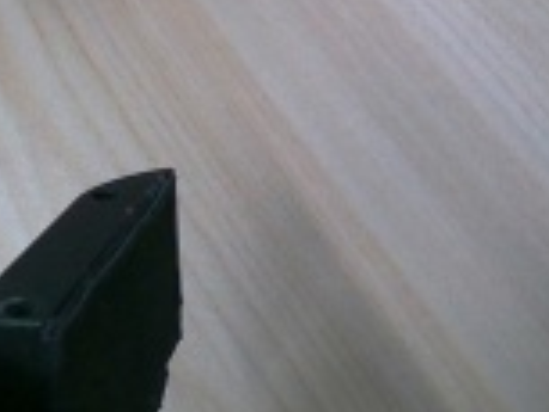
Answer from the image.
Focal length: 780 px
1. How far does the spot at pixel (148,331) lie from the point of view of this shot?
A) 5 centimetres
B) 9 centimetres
B
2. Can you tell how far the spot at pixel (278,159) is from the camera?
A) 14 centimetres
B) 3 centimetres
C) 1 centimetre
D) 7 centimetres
A
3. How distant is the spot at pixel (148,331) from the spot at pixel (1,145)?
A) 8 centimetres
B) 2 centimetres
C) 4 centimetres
A
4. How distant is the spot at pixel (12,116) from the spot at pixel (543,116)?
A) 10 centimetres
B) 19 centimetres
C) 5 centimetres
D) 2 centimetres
A
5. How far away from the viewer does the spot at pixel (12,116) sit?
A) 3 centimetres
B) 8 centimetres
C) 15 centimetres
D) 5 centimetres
C
